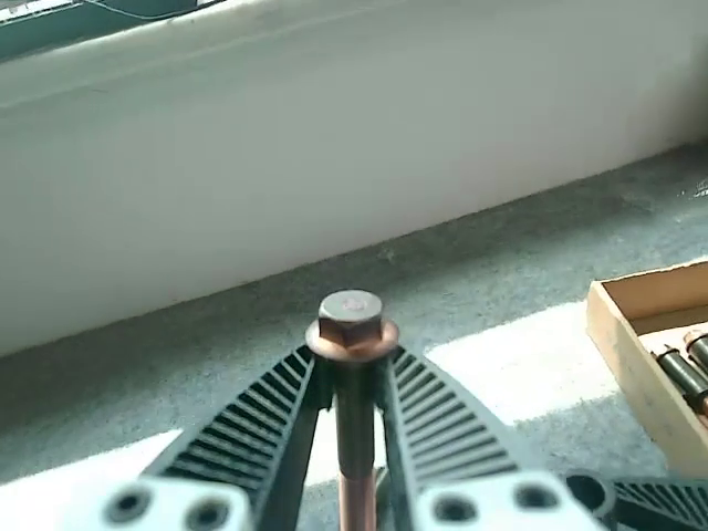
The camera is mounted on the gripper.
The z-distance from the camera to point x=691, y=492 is 0.168 metres.
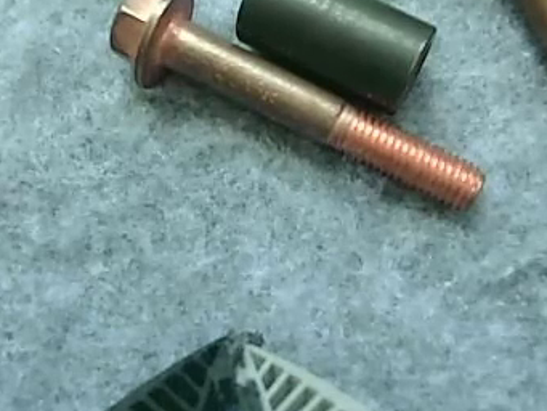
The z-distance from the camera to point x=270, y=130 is 0.145 metres.
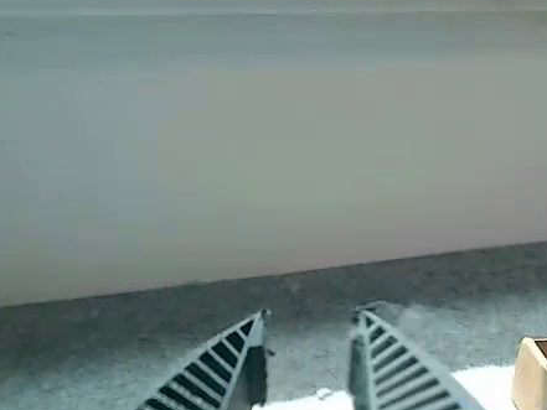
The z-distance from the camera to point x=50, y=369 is 0.421 metres.
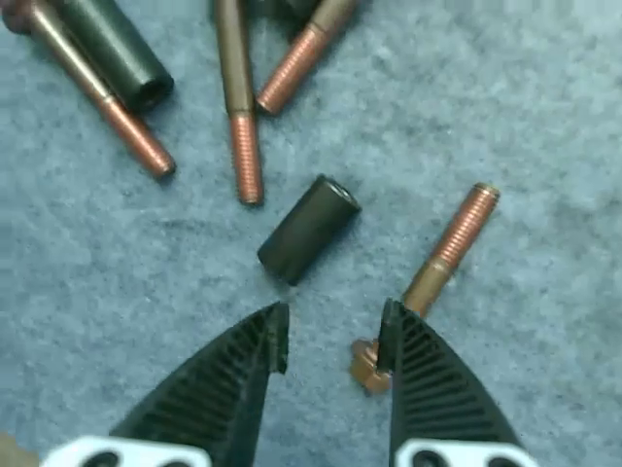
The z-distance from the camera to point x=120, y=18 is 0.140 metres.
